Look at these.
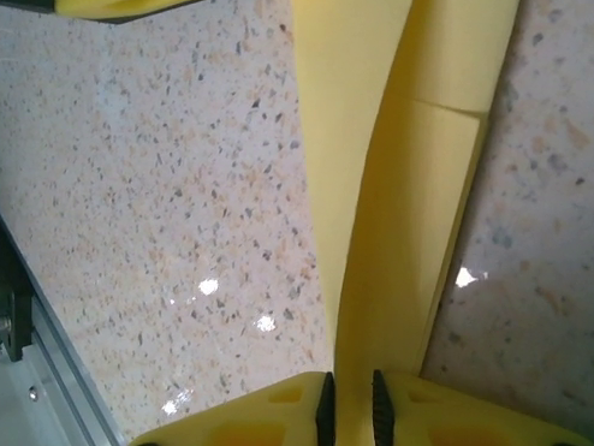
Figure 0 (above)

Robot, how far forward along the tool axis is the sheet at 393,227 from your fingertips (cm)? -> 1.1 cm.
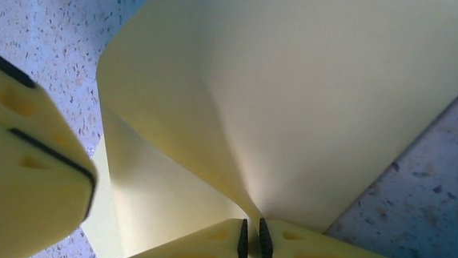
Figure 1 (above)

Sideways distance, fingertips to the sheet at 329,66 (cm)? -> Right: 1.9 cm.
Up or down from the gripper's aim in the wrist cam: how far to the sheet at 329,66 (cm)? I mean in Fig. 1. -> Up: 4.8 cm.
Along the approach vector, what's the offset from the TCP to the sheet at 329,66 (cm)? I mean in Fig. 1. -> 1.0 cm.
